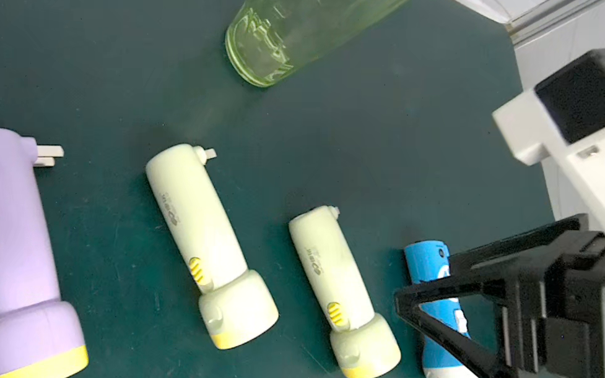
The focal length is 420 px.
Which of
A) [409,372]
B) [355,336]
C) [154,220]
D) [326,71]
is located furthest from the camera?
[326,71]

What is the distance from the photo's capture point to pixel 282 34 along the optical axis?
0.31 metres

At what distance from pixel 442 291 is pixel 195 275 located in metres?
0.15

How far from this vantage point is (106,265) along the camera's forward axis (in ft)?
0.76

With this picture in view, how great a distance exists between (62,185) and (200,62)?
14.5 cm

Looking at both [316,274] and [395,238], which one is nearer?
[316,274]

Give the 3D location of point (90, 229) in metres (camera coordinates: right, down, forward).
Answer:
(-0.129, 0.022, 0.230)

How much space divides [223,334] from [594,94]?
8.12 inches

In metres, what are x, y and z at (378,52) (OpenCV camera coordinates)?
(0.074, -0.136, 0.492)

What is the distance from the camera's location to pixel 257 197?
325 mm

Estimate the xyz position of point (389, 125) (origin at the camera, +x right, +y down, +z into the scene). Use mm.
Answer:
(84, -60, 470)

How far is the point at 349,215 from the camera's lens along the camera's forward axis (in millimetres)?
391

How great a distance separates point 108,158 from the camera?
0.821ft

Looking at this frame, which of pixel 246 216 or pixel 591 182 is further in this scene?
pixel 246 216

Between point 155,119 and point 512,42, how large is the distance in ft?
2.10

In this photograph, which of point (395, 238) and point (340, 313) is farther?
point (395, 238)

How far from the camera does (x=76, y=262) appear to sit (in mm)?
220

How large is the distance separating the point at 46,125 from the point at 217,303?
5.69 inches

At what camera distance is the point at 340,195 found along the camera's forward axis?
0.39 metres

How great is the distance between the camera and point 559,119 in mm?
212

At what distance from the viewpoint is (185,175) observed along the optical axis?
0.25 m

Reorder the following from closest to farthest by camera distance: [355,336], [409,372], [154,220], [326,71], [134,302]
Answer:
[134,302] → [154,220] → [355,336] → [409,372] → [326,71]

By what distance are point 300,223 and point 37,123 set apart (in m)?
0.19
